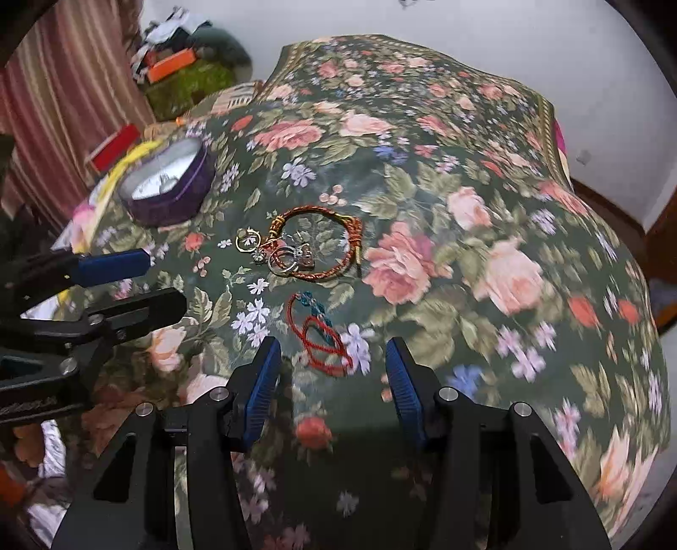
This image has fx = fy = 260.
Ranking pixel (273, 270) and pixel (216, 362) by depth, the farther comes out as pixel (273, 270).
Pixel (130, 156) sits 36 cm from the camera.
Between pixel (205, 340) and pixel (338, 441), the one closer to the camera is pixel (338, 441).
Depth comparison of pixel (234, 224) and pixel (274, 334): the farther is pixel (234, 224).
